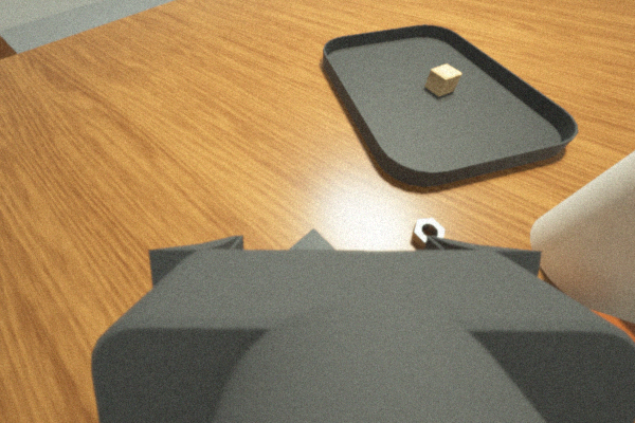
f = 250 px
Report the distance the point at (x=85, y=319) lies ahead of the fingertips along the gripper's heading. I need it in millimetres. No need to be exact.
Approximately 14 millimetres
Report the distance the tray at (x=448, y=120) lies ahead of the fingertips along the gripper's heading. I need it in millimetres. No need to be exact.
Approximately 146 millimetres
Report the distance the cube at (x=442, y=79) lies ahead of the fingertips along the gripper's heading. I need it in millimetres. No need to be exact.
Approximately 163 millimetres
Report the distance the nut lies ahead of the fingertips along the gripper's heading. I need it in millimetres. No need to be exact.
Approximately 54 millimetres
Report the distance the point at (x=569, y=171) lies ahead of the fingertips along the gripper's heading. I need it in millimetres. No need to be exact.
Approximately 96 millimetres
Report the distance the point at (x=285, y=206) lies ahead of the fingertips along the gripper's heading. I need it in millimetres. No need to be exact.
Approximately 74 millimetres
